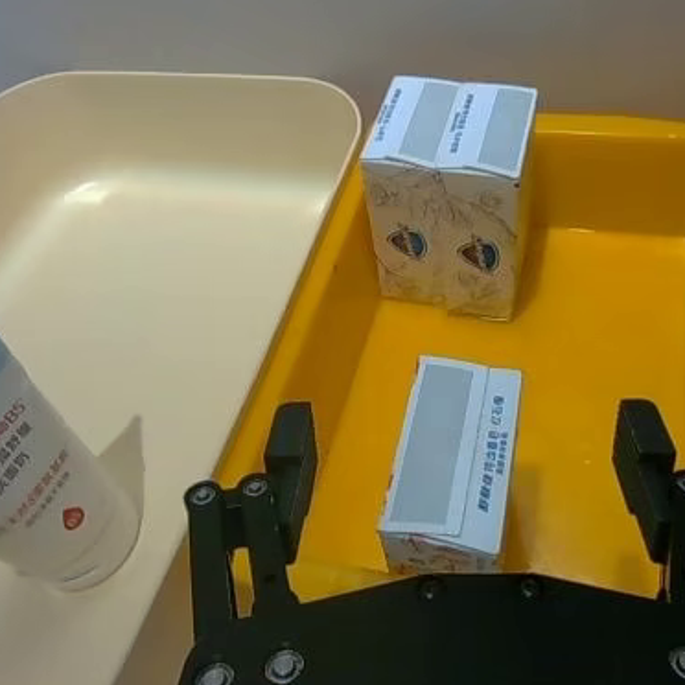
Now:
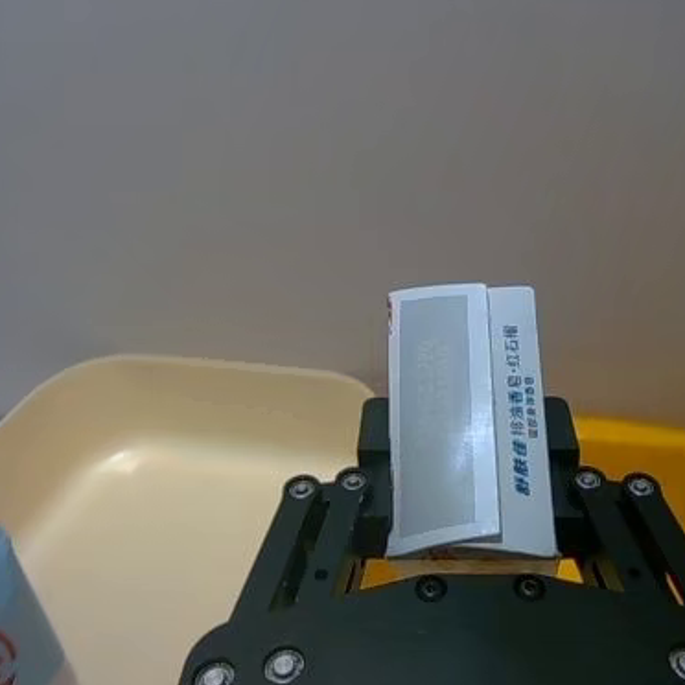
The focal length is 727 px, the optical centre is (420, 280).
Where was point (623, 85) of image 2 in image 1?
out of view
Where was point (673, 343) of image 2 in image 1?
out of view
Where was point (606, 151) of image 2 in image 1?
out of view
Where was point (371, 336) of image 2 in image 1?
[345, 27]
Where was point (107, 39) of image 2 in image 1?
out of view
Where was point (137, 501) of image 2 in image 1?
[107, 232]
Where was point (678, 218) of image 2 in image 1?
out of view
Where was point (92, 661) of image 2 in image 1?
[72, 382]
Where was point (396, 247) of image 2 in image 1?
out of view
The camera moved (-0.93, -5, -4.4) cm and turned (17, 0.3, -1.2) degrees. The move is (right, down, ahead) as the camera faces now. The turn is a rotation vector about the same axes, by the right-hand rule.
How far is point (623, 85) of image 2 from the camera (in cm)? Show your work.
In image 1: out of view, so can't triangulate
Depth ~ 31.5 cm
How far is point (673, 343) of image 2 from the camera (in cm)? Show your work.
In image 1: out of view, so can't triangulate
Depth ~ 38.3 cm
